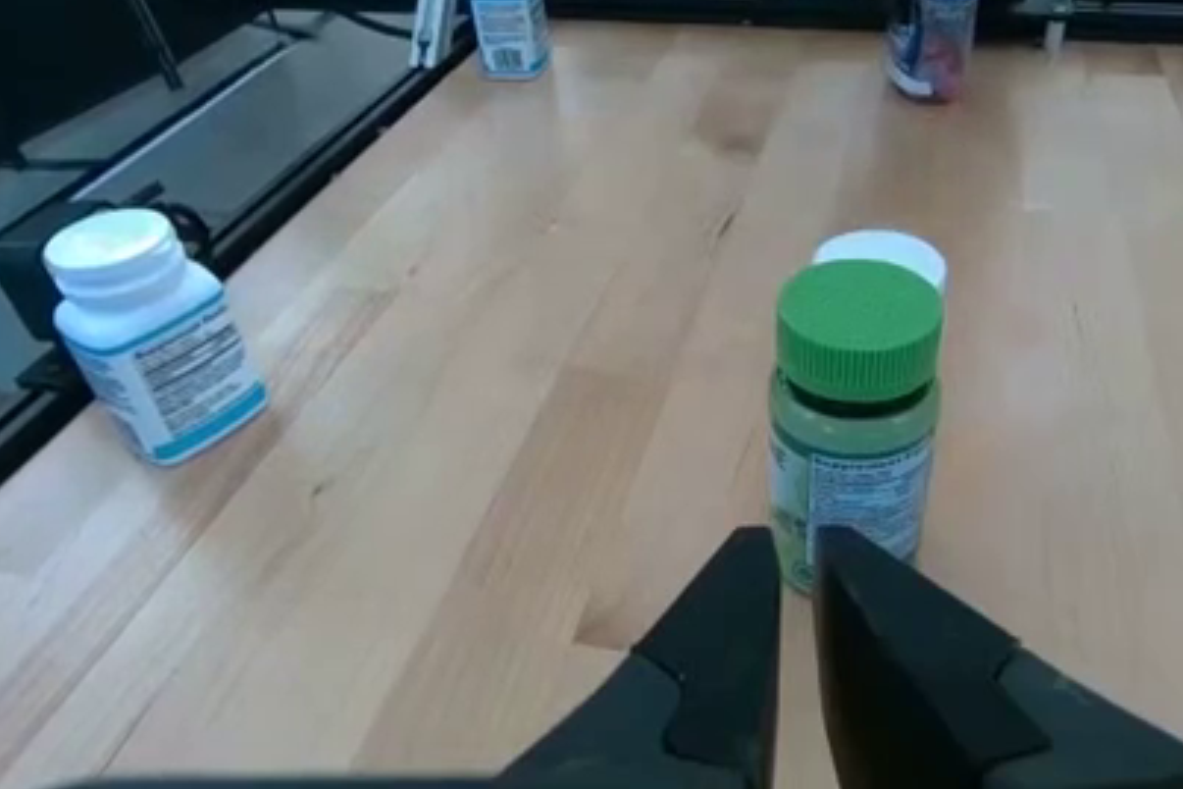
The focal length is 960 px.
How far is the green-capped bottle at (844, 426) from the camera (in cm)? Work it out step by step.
Physical span: about 4.6 cm
Endpoints: (768, 424), (938, 430)
Apparent span = sqrt((938 - 768)^2 + (430 - 424)^2) = 170 px
Depth = focal length * physical span / apparent span = 960 * 4.6 / 170 = 26.0 cm
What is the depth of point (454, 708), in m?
0.270
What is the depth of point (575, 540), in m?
0.319
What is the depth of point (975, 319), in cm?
40.8
